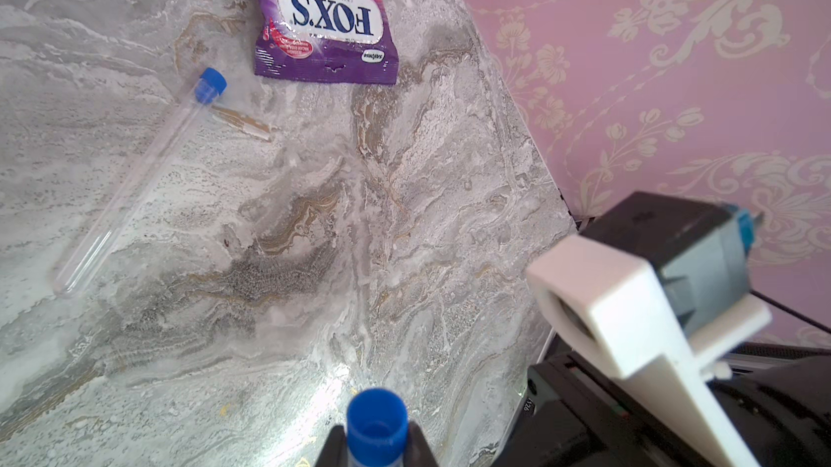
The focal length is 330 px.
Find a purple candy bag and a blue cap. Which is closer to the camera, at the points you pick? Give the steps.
Purple candy bag: at (325, 40), depth ≈ 26.7 cm
Blue cap: at (378, 409), depth ≈ 8.6 cm
Depths: 8.6 < 26.7
Answer: blue cap
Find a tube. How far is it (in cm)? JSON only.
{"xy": [93, 249], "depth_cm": 19.8}
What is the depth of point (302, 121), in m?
0.277
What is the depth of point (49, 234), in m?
0.188
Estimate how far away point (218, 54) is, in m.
0.245
